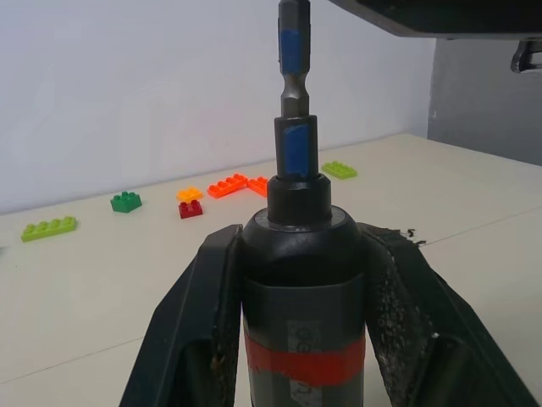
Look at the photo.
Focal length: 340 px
Prompt: I'd like the distance from the camera to the spot at (x=187, y=319).
Response: Around 6.3 cm.

Prompt: Which of these is closer to the viewer: the electric screwdriver @ (x=303, y=280) or the spot at (x=48, y=389)?
Response: The electric screwdriver @ (x=303, y=280) is in front.

Prompt: Is distance camera to the spot at (x=52, y=388) smaller than 12 cm? (yes/no)
Response: No

Prompt: Is it the case that the spot at (x=416, y=25) is closer to the camera than the spot at (x=418, y=131)? (yes/no)
Response: Yes

Prompt: Could you work out the distance between the spot at (x=48, y=389) and the spot at (x=416, y=25)?
Response: Best guess: 29.3 cm.

Prompt: Depth of the spot at (x=289, y=117) from the viewer?
Response: 8.1 cm.

Prompt: distance from camera to the spot at (x=351, y=256)?
Response: Somewhere near 8.0 cm.

